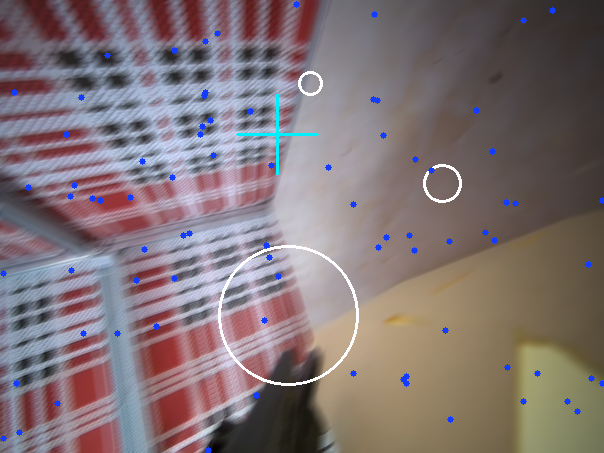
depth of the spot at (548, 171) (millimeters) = 123
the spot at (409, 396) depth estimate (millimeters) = 79
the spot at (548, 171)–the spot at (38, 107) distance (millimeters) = 523
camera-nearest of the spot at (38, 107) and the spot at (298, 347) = spot at (38, 107)
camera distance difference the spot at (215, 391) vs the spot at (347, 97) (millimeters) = 378
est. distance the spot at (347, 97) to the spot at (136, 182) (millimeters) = 463
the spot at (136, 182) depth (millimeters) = 541
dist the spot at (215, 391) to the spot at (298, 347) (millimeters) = 223
